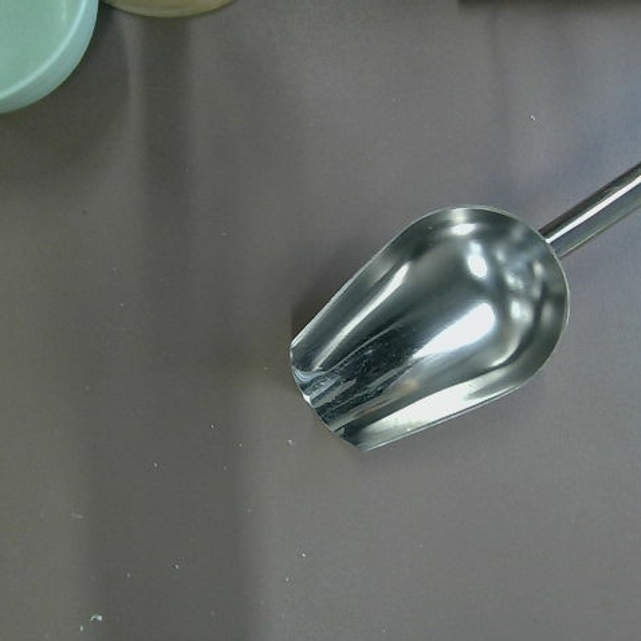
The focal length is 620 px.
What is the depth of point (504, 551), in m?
0.344
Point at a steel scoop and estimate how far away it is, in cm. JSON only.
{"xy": [431, 327], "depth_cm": 31.6}
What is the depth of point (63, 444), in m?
0.341
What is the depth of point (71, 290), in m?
0.341
